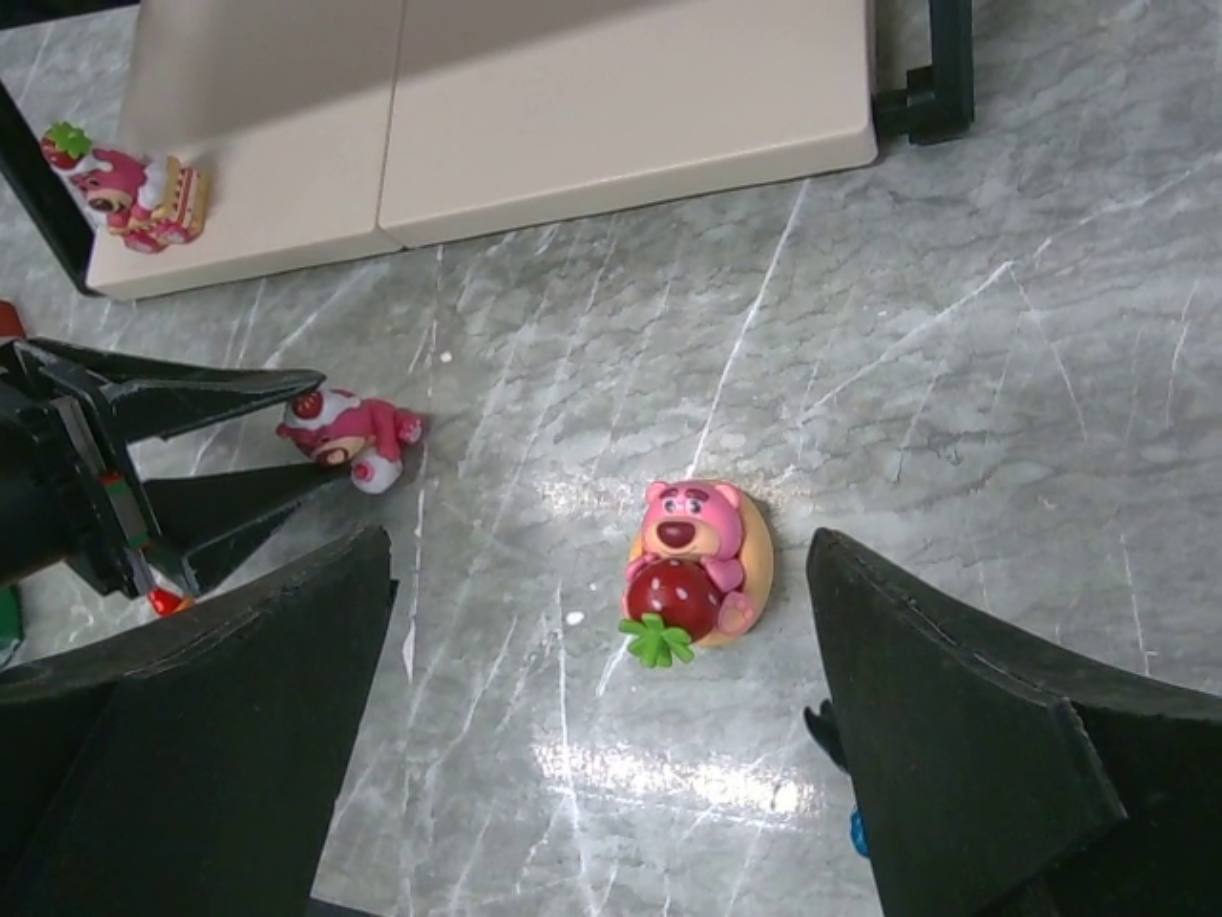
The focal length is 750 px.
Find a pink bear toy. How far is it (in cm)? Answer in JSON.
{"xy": [333, 425], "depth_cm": 32.2}
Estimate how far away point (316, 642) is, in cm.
11.3
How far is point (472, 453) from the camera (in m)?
0.350
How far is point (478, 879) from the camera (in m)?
0.313
